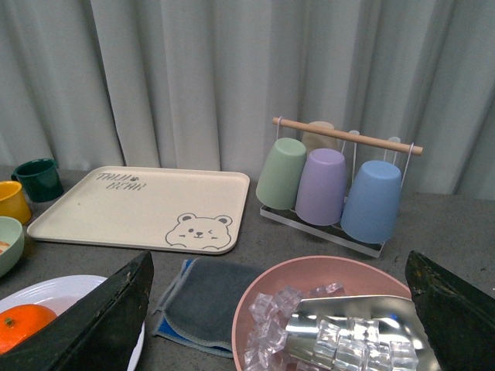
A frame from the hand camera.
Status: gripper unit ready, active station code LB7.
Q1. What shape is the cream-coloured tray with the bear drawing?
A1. It is a rectangle with rounded corners.

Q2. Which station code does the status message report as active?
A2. The active station code is LB7.

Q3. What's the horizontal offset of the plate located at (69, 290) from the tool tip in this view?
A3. left 25.1 cm

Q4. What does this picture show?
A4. It shows a robot gripper's view of a grey tabletop set with a bear tray, a rack of pastel cups, a folded cloth and some dishes.

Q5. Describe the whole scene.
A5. A dark grey surface in front of a pale grey curtain holds a cream tray with a bear face, a rack with pastel cups and a folded dark blue cloth. In front are a white plate with a round orange item and a pink dish holding clear and shiny metallic items. Dark gripper fingers reach in from both sides at the bottom.

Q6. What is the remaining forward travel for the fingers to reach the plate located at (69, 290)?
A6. 21.3 cm

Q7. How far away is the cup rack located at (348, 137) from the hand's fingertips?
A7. 43.9 cm

